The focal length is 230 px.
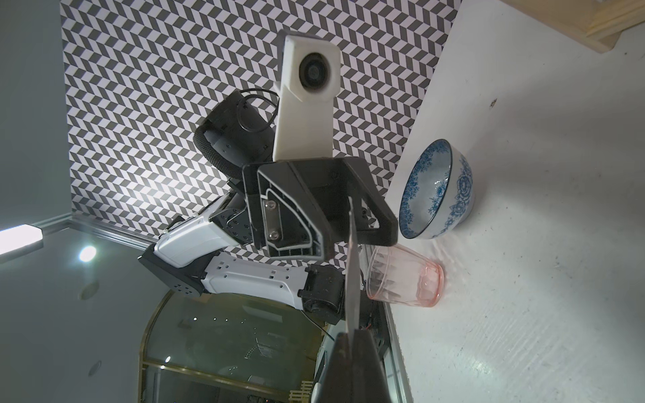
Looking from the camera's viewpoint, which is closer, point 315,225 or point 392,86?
point 315,225

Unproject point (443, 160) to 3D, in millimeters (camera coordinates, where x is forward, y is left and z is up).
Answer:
(289, -135, 60)

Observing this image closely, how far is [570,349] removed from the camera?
129 millimetres

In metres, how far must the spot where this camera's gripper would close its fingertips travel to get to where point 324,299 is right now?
0.31

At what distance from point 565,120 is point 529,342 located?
158 mm

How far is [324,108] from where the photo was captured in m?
0.18

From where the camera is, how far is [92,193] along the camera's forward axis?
717mm

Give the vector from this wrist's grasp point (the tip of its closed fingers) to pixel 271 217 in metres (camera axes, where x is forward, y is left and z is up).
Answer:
(0.061, 0.047, 0.046)

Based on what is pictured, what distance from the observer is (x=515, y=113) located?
22.9 centimetres

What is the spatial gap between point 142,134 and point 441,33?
2.790 ft

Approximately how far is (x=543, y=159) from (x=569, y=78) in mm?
65

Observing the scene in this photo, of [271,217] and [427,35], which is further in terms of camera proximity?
[427,35]

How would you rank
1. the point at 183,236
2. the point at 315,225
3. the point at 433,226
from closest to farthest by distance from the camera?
the point at 315,225, the point at 433,226, the point at 183,236

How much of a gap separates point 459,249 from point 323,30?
22.68 inches

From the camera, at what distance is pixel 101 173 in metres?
0.69

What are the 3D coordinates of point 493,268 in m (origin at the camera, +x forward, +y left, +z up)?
(0.198, -0.136, -0.048)

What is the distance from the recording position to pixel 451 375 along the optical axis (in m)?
0.21

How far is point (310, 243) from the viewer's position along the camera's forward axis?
138mm

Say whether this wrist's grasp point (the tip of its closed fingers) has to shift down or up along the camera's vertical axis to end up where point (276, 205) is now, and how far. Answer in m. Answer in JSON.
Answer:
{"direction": "up", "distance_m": 0.054}

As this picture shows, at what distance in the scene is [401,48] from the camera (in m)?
0.57

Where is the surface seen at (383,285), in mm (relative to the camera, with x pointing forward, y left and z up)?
(252, -51, -78)

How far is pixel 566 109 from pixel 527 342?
0.550ft

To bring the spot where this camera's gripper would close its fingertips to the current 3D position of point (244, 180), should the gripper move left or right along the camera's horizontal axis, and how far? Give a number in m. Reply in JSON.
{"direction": "left", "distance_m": 0.072}

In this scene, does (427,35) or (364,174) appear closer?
(364,174)

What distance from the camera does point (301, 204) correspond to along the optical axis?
0.13 m

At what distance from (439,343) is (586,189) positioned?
177mm

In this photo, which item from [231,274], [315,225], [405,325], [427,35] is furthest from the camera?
[427,35]
